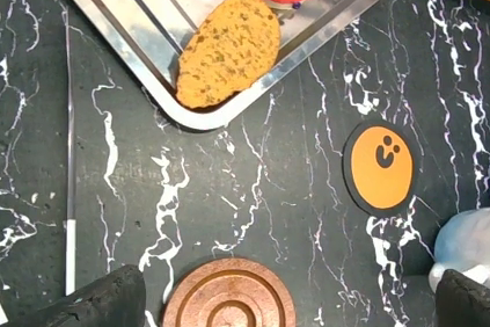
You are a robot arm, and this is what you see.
If a hook dragged the orange smiley coaster near (379, 155) horizontally until it reached the nearer side edge of the picture, would it move left or right? Format: JSON -> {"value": "right"}
Suppose a sheet of paper hides the photo's left half. Would most of the silver tray near (147, 2) be hidden? Format: JSON -> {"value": "yes"}
Would turning the camera left reduce the error in centring the orange smiley coaster near (379, 155)? Format: JSON -> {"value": "no"}
